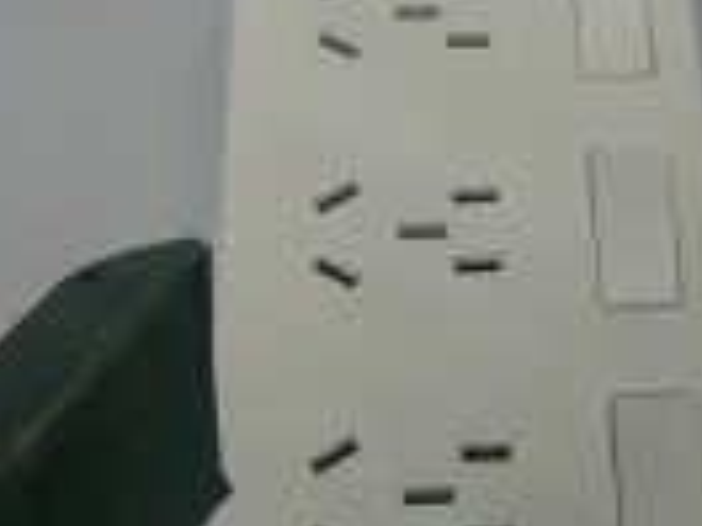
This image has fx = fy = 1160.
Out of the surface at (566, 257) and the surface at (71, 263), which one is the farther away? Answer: The surface at (71, 263)
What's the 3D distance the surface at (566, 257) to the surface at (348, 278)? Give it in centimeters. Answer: 4 cm
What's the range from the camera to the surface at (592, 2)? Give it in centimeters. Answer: 21 cm
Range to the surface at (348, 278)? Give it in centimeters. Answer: 19 cm
